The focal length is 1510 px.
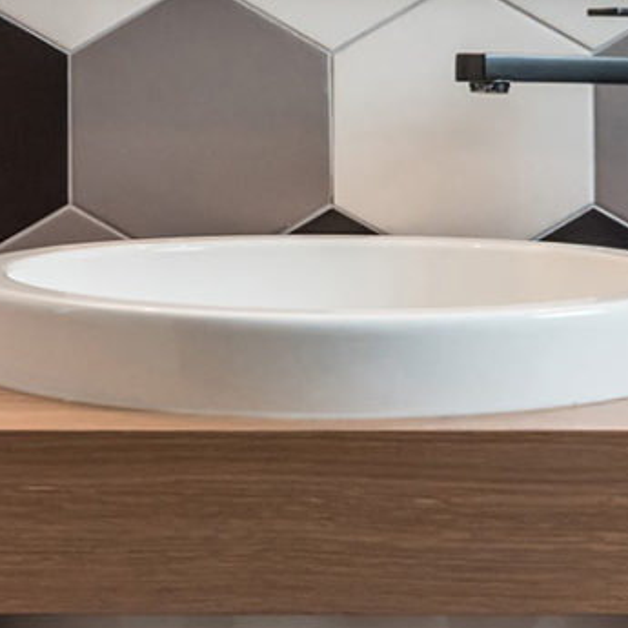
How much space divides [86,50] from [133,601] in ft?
2.16

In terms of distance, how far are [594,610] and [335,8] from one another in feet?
2.25

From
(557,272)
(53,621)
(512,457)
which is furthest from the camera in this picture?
(557,272)

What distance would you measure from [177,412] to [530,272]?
433 mm

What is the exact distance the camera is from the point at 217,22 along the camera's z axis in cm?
130

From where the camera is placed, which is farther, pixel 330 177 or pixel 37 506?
pixel 330 177

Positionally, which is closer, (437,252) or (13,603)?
(13,603)

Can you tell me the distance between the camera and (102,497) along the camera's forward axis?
767mm

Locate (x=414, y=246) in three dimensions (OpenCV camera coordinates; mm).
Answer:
(80, -54, 1207)

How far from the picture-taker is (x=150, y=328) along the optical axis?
0.80 metres

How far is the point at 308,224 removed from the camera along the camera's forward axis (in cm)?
132

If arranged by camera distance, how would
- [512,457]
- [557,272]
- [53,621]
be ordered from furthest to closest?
[557,272] → [53,621] → [512,457]

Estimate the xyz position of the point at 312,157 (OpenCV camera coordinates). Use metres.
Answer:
(0.00, -0.14, 1.31)

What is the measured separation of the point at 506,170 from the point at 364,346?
57 centimetres

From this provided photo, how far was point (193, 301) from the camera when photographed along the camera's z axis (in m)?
1.19

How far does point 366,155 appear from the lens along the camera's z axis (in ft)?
4.30

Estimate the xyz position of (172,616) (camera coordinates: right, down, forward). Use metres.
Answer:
(-0.08, 0.16, 0.83)

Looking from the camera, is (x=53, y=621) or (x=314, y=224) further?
(x=314, y=224)

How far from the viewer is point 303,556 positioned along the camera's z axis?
76 centimetres

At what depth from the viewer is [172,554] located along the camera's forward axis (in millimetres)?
768

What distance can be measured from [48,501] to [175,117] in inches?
23.7

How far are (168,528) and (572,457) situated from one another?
0.68ft

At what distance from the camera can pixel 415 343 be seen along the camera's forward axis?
0.77m
